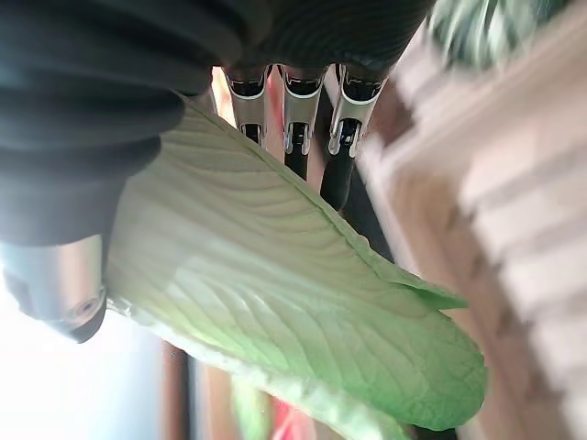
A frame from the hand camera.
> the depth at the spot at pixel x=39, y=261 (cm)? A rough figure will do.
7 centimeters
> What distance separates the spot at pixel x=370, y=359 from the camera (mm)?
114 millimeters
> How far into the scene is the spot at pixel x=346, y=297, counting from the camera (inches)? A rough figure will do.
4 inches
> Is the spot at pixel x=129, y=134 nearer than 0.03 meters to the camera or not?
No
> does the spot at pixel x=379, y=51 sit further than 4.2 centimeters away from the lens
Yes
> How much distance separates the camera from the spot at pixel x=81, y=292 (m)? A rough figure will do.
0.08 meters
